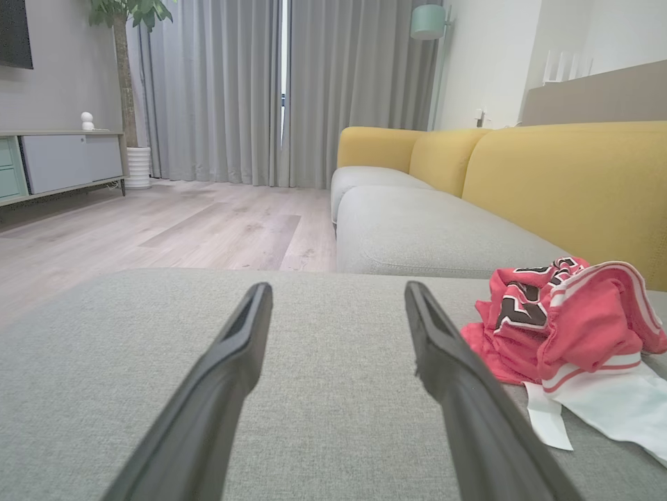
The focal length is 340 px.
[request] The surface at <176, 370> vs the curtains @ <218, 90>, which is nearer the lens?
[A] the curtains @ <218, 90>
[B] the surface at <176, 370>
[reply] [B]
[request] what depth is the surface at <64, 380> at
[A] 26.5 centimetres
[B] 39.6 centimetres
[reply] [A]
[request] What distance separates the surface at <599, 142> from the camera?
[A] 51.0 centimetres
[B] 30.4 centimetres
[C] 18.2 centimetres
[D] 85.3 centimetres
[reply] [D]
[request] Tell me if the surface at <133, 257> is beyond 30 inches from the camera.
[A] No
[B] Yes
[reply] [B]
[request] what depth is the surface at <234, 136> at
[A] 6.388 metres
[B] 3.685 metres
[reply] [B]
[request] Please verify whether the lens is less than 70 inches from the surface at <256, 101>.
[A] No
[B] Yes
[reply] [A]
